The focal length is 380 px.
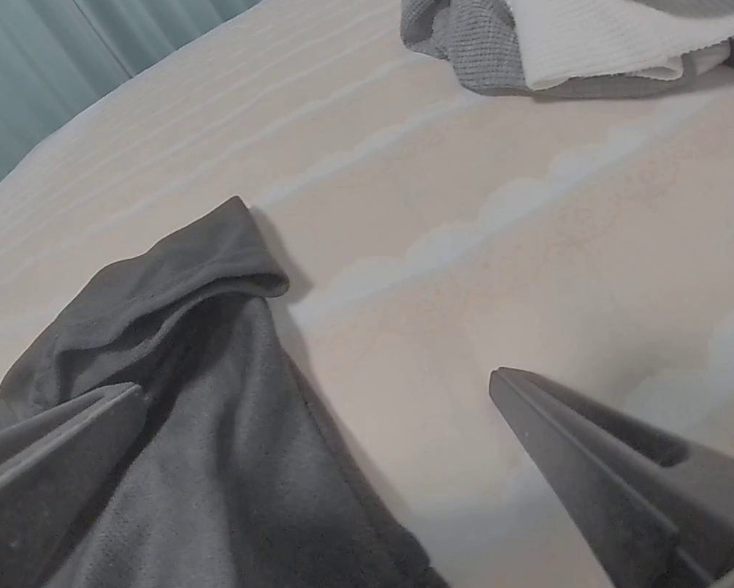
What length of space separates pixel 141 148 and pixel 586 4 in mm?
385

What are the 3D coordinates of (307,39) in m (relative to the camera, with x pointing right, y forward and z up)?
(-0.056, 0.331, 0.262)

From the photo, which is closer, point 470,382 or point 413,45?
point 470,382

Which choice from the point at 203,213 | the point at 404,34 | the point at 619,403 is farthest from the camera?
the point at 404,34

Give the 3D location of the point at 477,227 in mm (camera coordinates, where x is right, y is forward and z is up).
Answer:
(37, 123, 21)

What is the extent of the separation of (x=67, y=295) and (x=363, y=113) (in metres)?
0.215

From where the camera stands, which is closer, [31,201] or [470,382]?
[470,382]

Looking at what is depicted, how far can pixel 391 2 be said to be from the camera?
12.16 inches

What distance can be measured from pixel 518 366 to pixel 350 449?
47 mm

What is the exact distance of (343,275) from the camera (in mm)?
133

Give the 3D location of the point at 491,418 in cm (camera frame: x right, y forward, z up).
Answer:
(3.0, 9.2, -3.0)

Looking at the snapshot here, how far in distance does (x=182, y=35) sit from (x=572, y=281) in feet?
4.705

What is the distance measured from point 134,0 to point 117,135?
39.03 inches

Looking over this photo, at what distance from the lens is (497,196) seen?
12.7 cm

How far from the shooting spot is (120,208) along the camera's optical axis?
24.5cm

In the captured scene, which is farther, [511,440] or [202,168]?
[202,168]

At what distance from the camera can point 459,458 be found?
0.089m

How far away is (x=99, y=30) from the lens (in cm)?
90.4

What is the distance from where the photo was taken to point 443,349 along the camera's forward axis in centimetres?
10.6

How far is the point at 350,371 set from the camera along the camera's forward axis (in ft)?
0.366

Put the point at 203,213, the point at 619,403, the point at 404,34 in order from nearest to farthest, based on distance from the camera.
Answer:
the point at 619,403
the point at 203,213
the point at 404,34

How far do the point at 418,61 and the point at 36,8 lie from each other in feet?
5.104

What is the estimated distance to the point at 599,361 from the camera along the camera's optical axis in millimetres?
89
